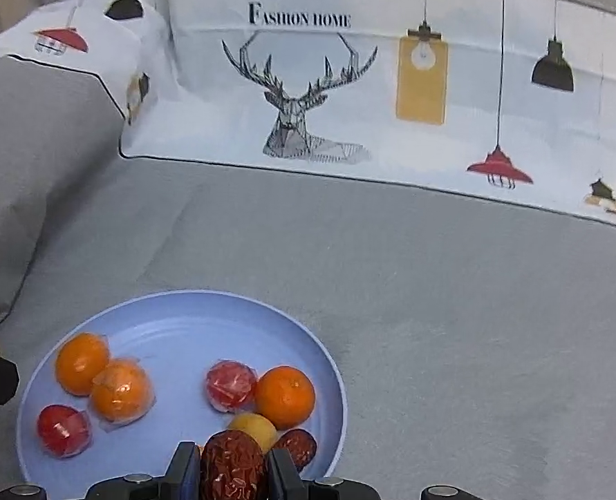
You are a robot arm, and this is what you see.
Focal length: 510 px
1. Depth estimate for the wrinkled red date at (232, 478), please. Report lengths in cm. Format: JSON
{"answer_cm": 12.2}
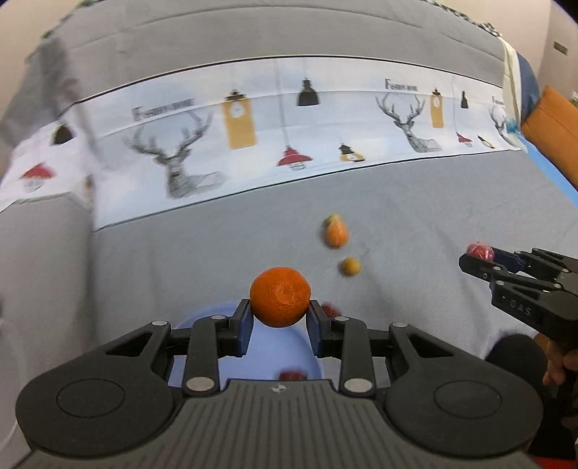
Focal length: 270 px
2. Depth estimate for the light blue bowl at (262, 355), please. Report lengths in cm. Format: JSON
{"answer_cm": 30.6}
